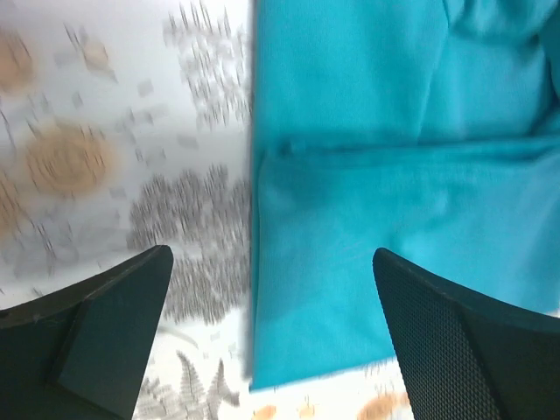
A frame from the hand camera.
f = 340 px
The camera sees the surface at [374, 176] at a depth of 17.4 cm.
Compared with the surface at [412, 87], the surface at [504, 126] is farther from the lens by 4.2 cm.
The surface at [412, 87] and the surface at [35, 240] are 18.3 cm apart.
